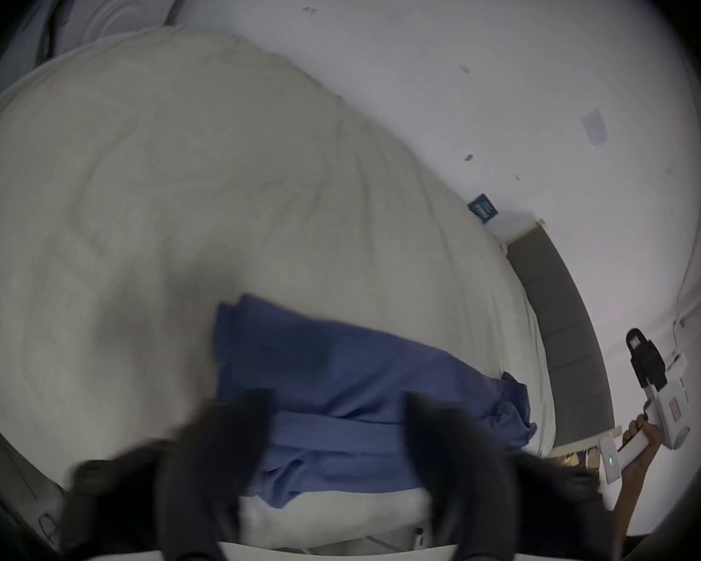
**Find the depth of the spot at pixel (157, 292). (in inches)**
5.3 in

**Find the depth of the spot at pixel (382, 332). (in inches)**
10.3 in

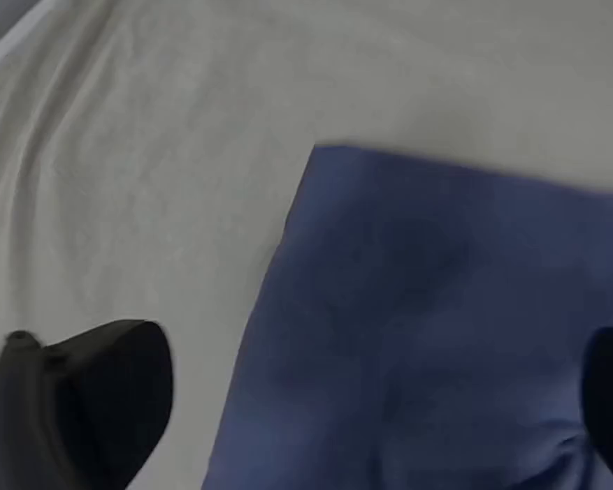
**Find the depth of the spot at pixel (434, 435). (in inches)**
6.7 in

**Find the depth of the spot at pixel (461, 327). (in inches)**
7.2 in

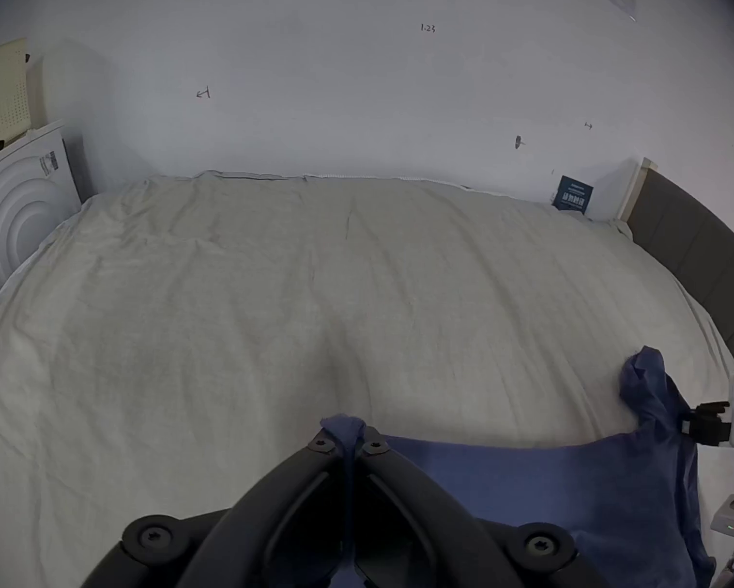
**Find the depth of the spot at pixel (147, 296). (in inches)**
11.8 in

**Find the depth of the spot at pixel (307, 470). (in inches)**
2.8 in

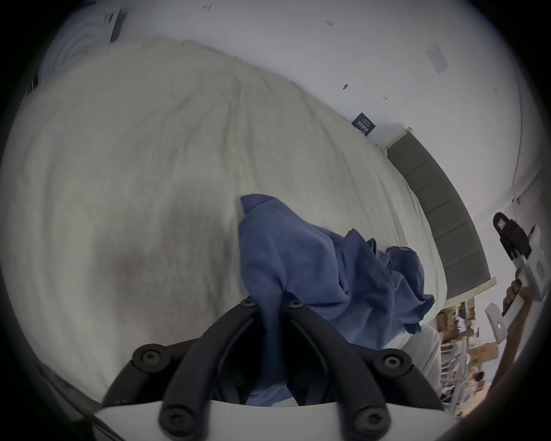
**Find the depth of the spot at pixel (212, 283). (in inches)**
4.5 in

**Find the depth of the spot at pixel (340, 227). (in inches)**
9.2 in

